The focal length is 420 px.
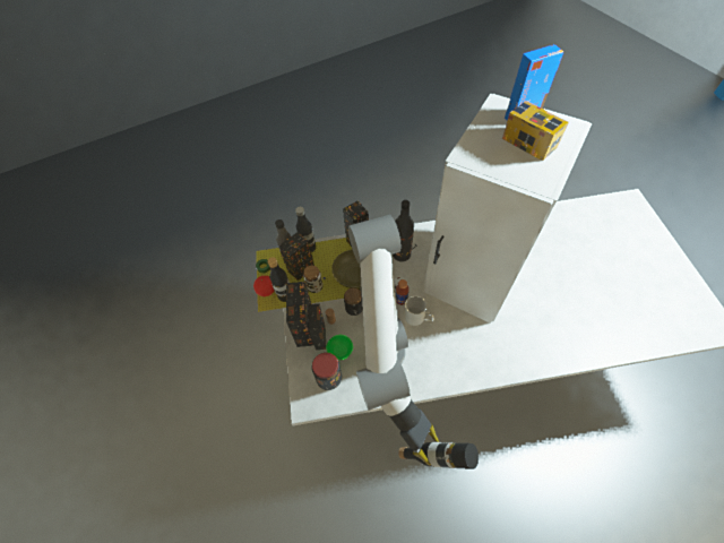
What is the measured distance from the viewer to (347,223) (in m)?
1.59

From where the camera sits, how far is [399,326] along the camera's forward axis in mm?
1307

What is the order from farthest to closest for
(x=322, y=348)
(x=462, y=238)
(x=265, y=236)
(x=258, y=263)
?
(x=265, y=236) → (x=258, y=263) → (x=322, y=348) → (x=462, y=238)

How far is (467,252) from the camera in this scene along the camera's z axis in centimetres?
126.3

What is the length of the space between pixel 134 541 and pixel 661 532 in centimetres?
211.9

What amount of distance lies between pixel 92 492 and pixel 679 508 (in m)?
2.46

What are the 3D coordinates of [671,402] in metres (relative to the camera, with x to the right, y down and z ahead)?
(1.425, 0.602, 1.936)

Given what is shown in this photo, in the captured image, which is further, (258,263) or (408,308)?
(258,263)

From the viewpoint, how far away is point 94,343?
2200mm

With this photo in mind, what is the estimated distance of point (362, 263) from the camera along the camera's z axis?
1.05m

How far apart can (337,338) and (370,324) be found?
46.5 centimetres

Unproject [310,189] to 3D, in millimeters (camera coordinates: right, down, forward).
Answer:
(-335, -534, 2738)

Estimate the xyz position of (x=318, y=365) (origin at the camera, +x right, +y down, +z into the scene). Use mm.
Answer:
(-135, 294, 1307)

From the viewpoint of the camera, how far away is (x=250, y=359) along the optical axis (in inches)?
83.54

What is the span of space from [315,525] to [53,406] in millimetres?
1385

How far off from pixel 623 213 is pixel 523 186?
103.3 cm

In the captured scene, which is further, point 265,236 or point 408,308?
point 265,236

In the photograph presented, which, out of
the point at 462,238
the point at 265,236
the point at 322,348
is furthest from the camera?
the point at 265,236

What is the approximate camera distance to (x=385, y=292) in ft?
3.40

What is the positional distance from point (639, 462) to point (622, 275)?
2.815 feet

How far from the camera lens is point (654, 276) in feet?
5.19

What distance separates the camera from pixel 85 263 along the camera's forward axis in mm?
2483

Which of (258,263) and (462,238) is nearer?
(462,238)
